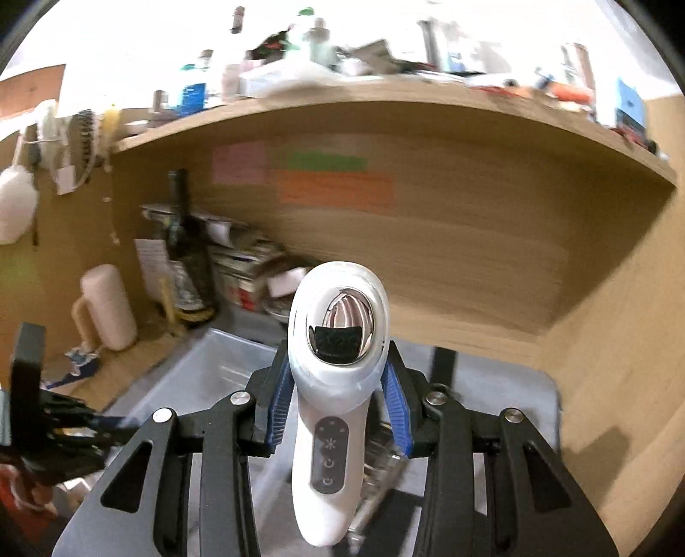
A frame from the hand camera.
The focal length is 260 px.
Relative to the camera, the point at <246, 250> sits at a depth of 44.2 cm.
The segment joining the point at <372, 169> and the point at <167, 251> has a length of 34.6 cm.
The camera is separated from the point at <167, 251> by 35.3 cm.
From the lens, the point at <169, 195> is about 47.4 cm away.
The distance between the lens and the point at <372, 169> is 38.1 cm.
When the point at <505, 194> and the point at <163, 392> are compared by camera distance, the farther is the point at <505, 194>.
From the lens, the point at <209, 365> is about 31.3 cm away.
